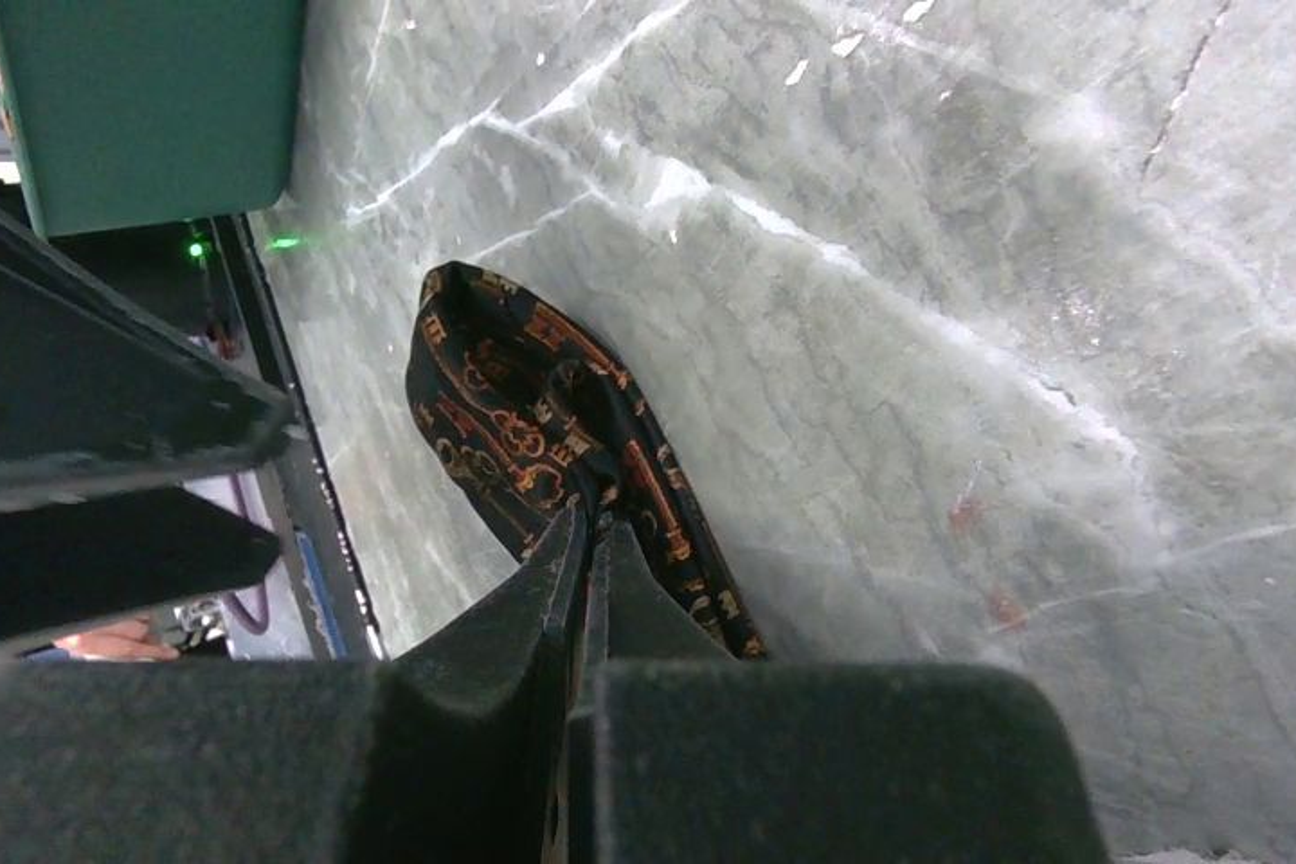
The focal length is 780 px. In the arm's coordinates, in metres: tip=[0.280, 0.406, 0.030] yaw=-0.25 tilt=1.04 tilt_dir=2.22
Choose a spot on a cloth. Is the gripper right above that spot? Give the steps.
Cloth: pixel (533, 414)
Where the gripper would land: (658, 506)
Gap right in the image ≈ -0.018 m
Gap up in the image ≈ 0.018 m
Image right, in the arm's axes = (cos(yaw), sin(yaw)) = (cos(-0.25), sin(-0.25)) = (0.969, -0.247)
Image up, in the arm's axes = (-sin(yaw), cos(yaw)) = (0.247, 0.969)
Move = gap right × image right + gap up × image up = -0.018 × (0.969, -0.247) + 0.018 × (0.247, 0.969) = (-0.013, 0.022) m
New position = tip + move = (0.280, 0.406) + (-0.013, 0.022) = (0.267, 0.428) m
Distance to move = √((-0.013)² + 0.022²) = 0.026 m
Lined up (within 0.02 m)? 0.026 ≥ 0.02, so no
